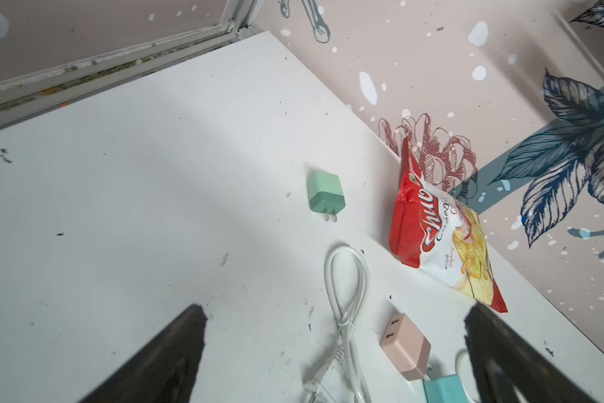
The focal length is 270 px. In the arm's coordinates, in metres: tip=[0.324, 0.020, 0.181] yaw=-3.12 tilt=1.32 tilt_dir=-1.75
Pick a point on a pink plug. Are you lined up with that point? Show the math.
Pink plug: at (405, 346)
Going straight down, the gripper lands at: (187, 388)
Gap right in the image ≈ 0.198 m
Gap up in the image ≈ 0.042 m
Image right, in the arm's axes = (cos(yaw), sin(yaw)) = (cos(-3.12), sin(-3.12)) = (-1.000, -0.022)
Image up, in the arm's axes = (-sin(yaw), cos(yaw)) = (0.022, -1.000)
Move = gap right * image right + gap up * image up = 0.198 * (-1.000, -0.022) + 0.042 * (0.022, -1.000) = (-0.197, -0.046) m
New position = tip + move = (0.324, 0.020) + (-0.197, -0.046) = (0.127, -0.026) m
Distance to move = sqrt((-0.197)^2 + (-0.046)^2) = 0.202 m
Lined up (within 0.02 m)? 0.202 >= 0.02, so no
